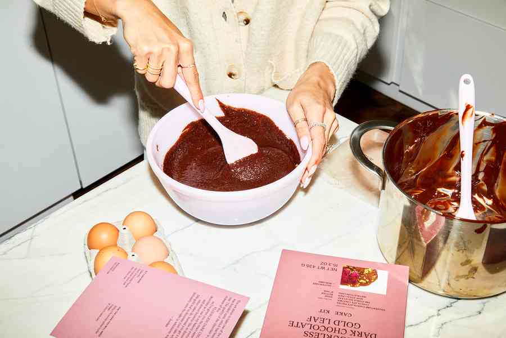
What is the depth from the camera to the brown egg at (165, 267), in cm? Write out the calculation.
Edges: (149, 264), (177, 272)
Actual size across the view ~ 4.6 cm
Size in the image = sqrt((177 - 149)**2 + (272 - 264)**2) = 29 px
Focal length ~ 520 px
Distance from the camera = focal length * actual size / size in the image = 520 * 4.6 / 29 = 82.5 cm
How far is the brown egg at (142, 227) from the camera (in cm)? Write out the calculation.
Edges: (131, 212), (150, 235)
Actual size across the view ~ 5.3 cm
Size in the image = sqrt((150 - 131)**2 + (235 - 212)**2) = 30 px
Distance from the camera = focal length * actual size / size in the image = 520 * 5.3 / 30 = 91.9 cm
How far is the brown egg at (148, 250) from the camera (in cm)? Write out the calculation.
Edges: (132, 250), (168, 250)
Actual size across the view ~ 6.0 cm
Size in the image = 168 - 132 = 36 px
Distance from the camera = focal length * actual size / size in the image = 520 * 6.0 / 36 = 86.7 cm
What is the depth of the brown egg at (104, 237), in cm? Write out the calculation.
Edges: (87, 236), (118, 236)
Actual size across the view ~ 5.3 cm
Size in the image = 118 - 87 = 31 px
Distance from the camera = focal length * actual size / size in the image = 520 * 5.3 / 31 = 88.9 cm
